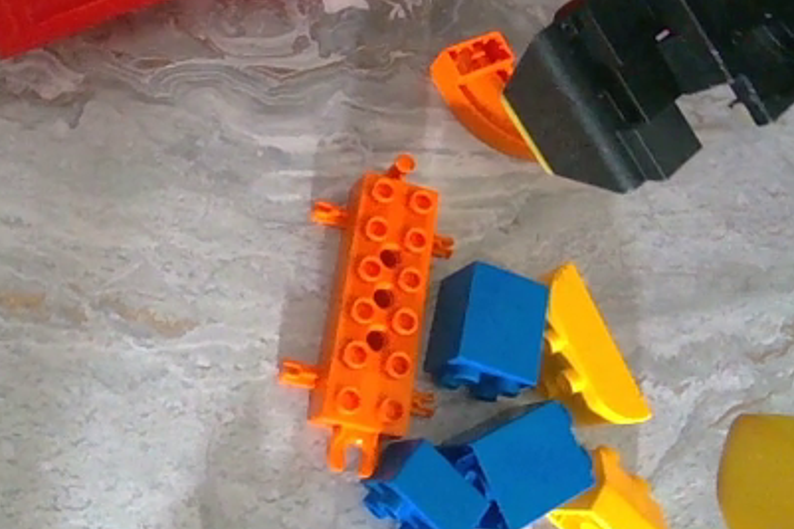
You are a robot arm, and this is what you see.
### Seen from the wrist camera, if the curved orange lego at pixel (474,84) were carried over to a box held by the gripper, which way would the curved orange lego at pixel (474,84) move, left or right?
left

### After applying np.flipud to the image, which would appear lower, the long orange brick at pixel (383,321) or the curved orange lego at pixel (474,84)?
the curved orange lego

